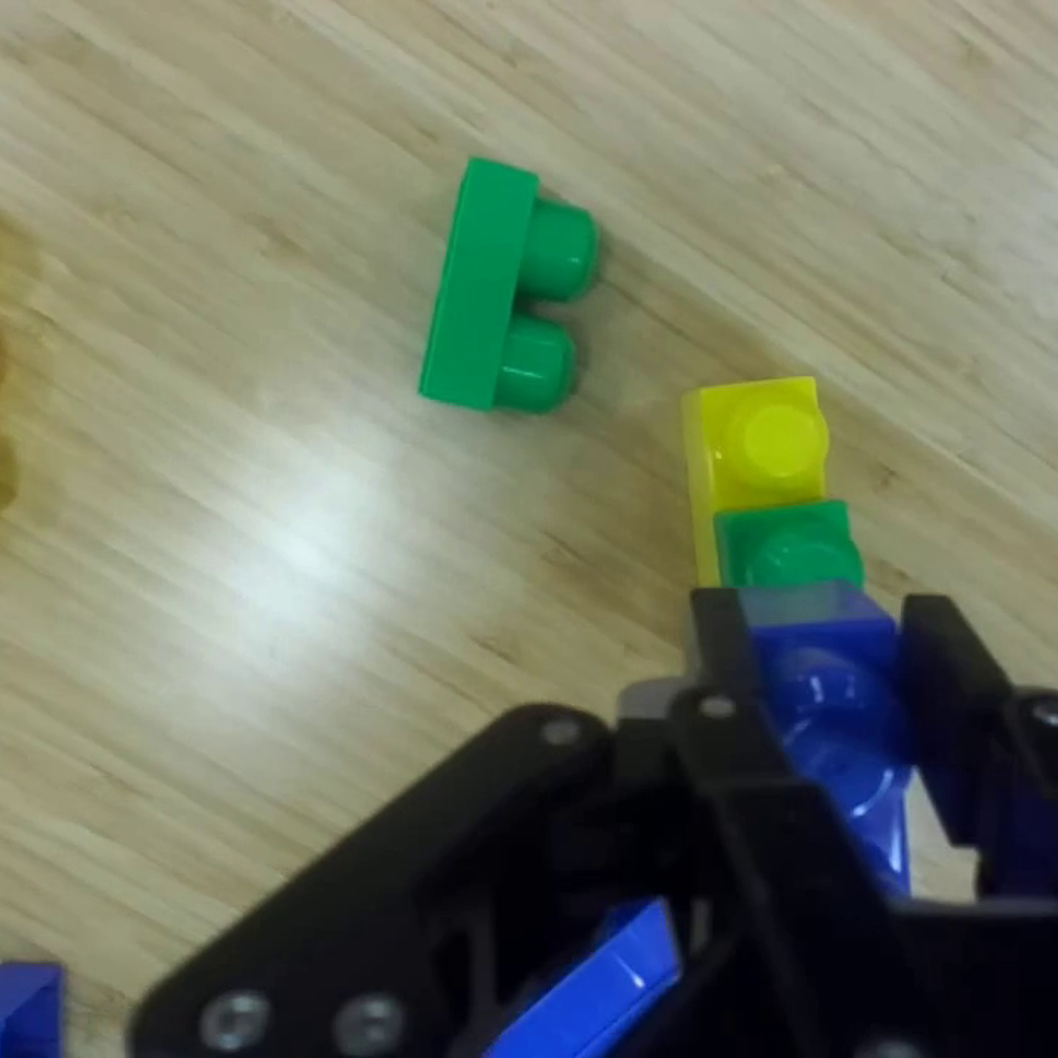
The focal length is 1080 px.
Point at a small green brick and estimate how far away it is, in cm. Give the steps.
Position in the image: (789, 545)
Edges: (717, 543), (854, 543)
Span in pixels = 854 - 717 = 137 px
Physical span ~ 3.4 cm
Depth = focal length * physical span / span in pixels = 1080 * 3.4 / 137 = 26.8 cm
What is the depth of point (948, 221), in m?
0.322
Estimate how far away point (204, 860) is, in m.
0.326
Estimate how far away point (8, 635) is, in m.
0.314
